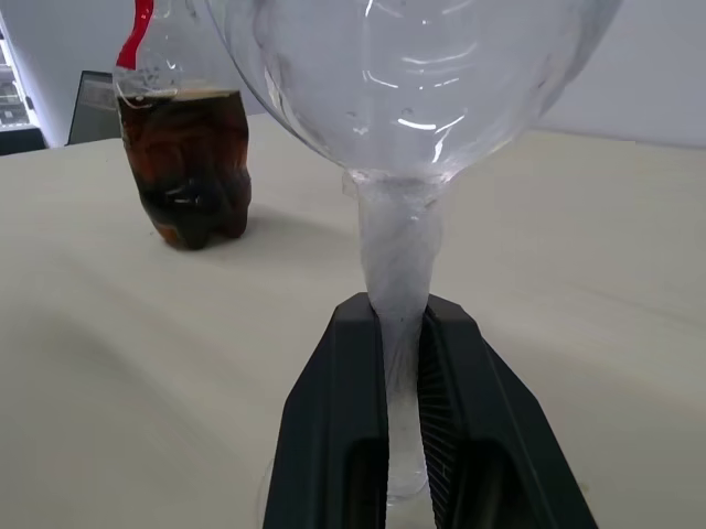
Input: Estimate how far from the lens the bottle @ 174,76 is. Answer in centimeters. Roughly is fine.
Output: Roughly 25 cm.
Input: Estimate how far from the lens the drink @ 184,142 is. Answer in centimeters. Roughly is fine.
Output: Roughly 26 cm.
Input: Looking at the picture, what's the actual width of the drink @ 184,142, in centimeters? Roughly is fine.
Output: Roughly 7 cm.
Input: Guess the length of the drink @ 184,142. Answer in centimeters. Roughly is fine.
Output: Roughly 10 cm.
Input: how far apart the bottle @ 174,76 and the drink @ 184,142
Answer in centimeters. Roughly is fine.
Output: Roughly 4 cm.
